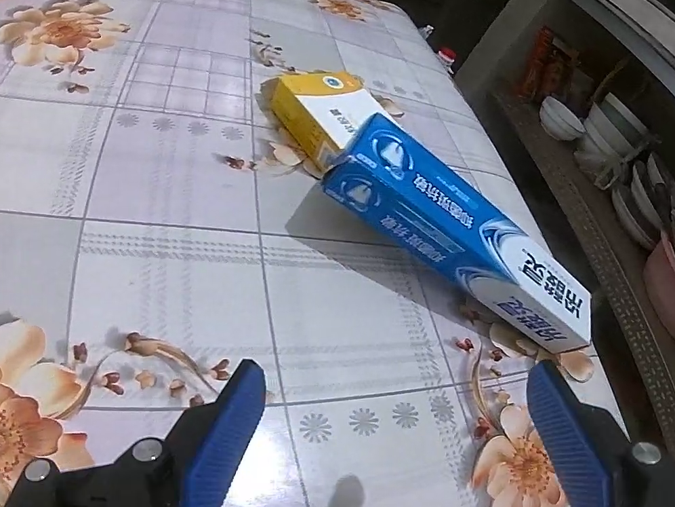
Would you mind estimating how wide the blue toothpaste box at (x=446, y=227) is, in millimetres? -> 54 mm
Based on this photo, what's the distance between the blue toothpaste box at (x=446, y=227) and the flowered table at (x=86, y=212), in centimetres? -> 19.5 cm
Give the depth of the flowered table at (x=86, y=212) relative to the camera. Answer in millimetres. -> 174 mm
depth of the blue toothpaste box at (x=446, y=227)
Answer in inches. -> 8.7 in
